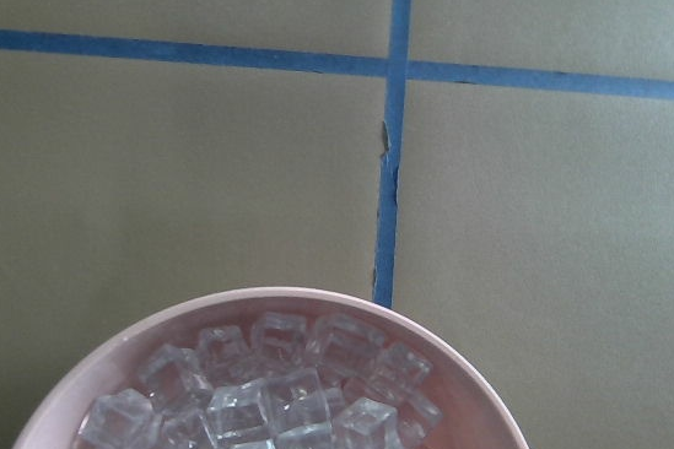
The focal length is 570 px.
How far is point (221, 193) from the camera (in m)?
0.297
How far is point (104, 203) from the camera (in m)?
0.293
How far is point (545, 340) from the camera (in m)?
0.309
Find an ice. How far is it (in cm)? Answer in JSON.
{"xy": [366, 427], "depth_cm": 24.2}
